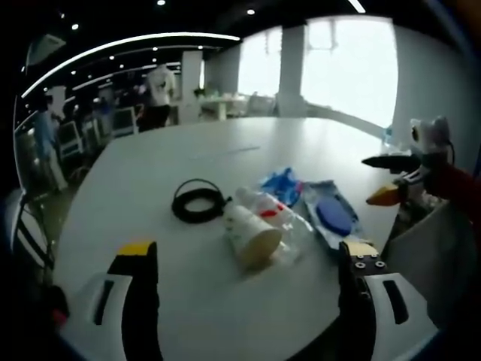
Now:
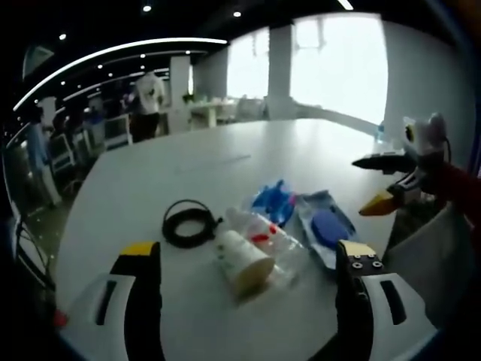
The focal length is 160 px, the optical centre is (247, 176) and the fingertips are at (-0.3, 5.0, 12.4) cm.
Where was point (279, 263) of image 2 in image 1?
[285, 241]
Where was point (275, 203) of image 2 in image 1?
[283, 187]
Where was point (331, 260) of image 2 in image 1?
[335, 243]
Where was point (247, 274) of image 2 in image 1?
[254, 247]
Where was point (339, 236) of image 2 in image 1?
[342, 222]
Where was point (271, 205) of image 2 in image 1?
[279, 189]
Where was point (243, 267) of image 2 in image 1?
[251, 237]
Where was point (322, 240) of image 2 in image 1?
[327, 224]
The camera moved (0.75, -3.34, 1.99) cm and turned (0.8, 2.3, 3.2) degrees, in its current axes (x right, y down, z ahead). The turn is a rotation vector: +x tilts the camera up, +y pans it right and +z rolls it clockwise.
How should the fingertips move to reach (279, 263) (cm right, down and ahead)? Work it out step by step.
Same point in image 1: (285, 241)
Lens distortion: too large to triangulate
Depth ≈ 21.8 cm
Right of the camera ≈ 5.1 cm
Down from the camera ≈ 13.5 cm
From the fingertips = (right, down, depth) − fingertips = (5.1, 13.5, 21.8) − (-0.3, 5.0, 12.4) = (5.4, 8.5, 9.4) cm
Would closing now pinch that exact spot? no
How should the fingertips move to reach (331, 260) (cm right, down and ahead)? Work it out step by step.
Same point in image 1: (335, 243)
Lens distortion: too large to triangulate
Depth ≈ 22.2 cm
Right of the camera ≈ 14.8 cm
Down from the camera ≈ 14.6 cm
From the fingertips = (right, down, depth) − fingertips = (14.8, 14.6, 22.2) − (-0.3, 5.0, 12.4) = (15.1, 9.6, 9.8) cm
Would closing now pinch that exact spot? no
